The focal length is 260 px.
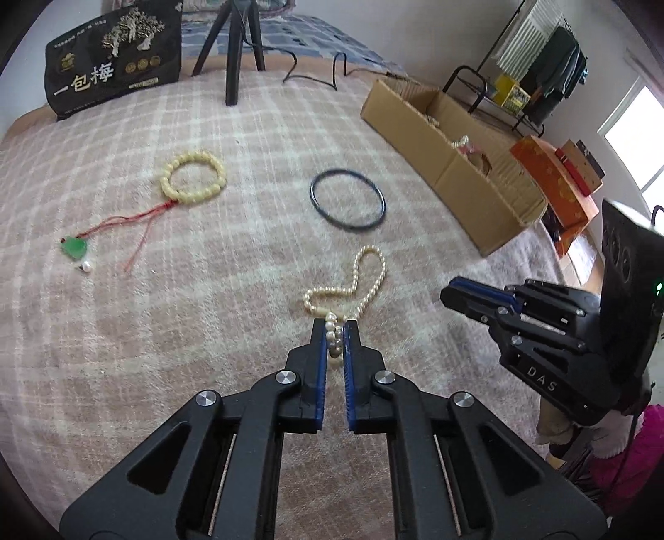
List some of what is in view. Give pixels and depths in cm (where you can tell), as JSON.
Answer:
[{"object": "dark bangle", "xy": [347, 204]}, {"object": "yellow bead bracelet", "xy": [193, 177]}, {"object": "cream pearl necklace", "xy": [365, 283]}, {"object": "open cardboard box", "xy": [448, 166], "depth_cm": 23.9}, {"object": "pink checked blanket", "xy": [233, 316], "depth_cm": 14.9}]

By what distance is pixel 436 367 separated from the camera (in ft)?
0.570

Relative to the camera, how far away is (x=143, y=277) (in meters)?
0.139

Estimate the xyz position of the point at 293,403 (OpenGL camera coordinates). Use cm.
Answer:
(-1.2, -4.4, -7.1)

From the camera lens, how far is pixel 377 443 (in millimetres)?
135

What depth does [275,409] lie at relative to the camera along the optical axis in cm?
6.4

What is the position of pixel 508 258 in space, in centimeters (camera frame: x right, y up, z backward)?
(22.0, 0.3, -26.6)

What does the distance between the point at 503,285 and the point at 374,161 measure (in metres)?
0.203

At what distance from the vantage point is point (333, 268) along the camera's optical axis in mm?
186

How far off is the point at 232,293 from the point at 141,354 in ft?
0.244

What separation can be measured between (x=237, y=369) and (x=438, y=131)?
0.277 m

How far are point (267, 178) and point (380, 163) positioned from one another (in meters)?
0.128

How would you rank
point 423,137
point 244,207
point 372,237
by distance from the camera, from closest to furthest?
point 244,207 < point 372,237 < point 423,137

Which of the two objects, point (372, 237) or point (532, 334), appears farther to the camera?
point (372, 237)

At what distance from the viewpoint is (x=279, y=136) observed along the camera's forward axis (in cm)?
24.2

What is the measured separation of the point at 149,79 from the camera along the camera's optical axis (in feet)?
0.738

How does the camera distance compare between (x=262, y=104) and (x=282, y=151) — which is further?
(x=262, y=104)

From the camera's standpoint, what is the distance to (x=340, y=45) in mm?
624
